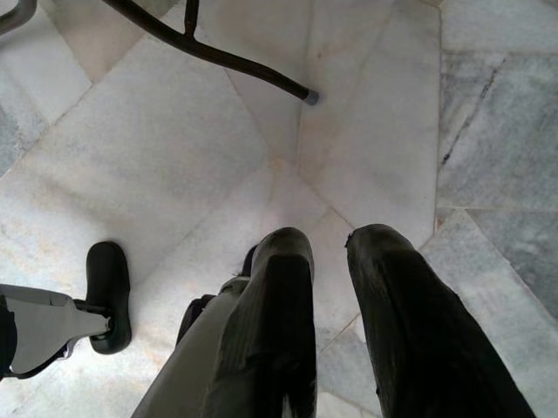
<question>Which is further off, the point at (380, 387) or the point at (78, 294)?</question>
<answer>the point at (78, 294)</answer>
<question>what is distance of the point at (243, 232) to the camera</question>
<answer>63.2 cm</answer>
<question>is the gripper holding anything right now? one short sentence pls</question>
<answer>No, the gripper's jaws are apart with nothing between them.</answer>
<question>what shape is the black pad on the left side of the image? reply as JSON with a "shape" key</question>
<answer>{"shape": "elongated with rounded ends"}</answer>
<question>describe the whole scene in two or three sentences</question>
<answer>The camera looks down at a floor of pale and grey marble-like tiles laid at different angles. Dark gripper fingers reach in from the bottom, and a grey piece with a black rounded pad shows at the left. At the top there's a dark curved metal tube with a grey cap on its end, like a furniture leg.</answer>
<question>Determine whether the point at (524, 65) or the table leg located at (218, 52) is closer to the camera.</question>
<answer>the table leg located at (218, 52)</answer>
